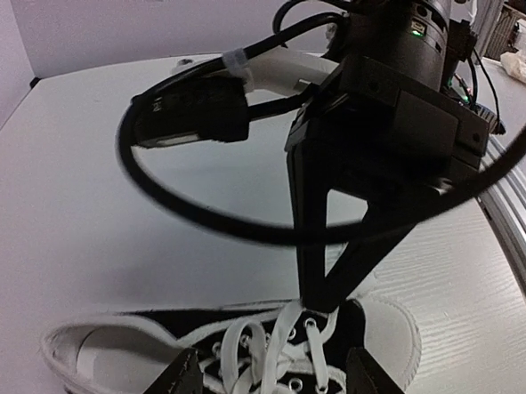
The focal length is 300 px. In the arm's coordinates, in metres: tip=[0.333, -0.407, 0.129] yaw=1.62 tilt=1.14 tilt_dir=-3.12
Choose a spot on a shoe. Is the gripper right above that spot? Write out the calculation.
Shoe: at (179, 333)
Spot straight below the gripper: (270, 386)
Offset right in the picture ≈ -0.048 m
Offset up in the picture ≈ 0.023 m
Picture right, in the arm's axes = (cos(yaw), sin(yaw)) = (cos(1.62), sin(1.62)) = (-0.049, 0.999)
Picture up, in the arm's axes = (-sin(yaw), cos(yaw)) = (-0.999, -0.049)
Move = offset right × picture right + offset up × picture up = -0.048 × (-0.049, 0.999) + 0.023 × (-0.999, -0.049) = (-0.021, -0.049) m
Target = tip + move = (0.333, -0.407) + (-0.021, -0.049) = (0.312, -0.456) m
Distance to move = √((-0.021)² + (-0.049)²) = 0.053 m
Lined up (within 0.02 m)? 0.053 ≥ 0.02, so no
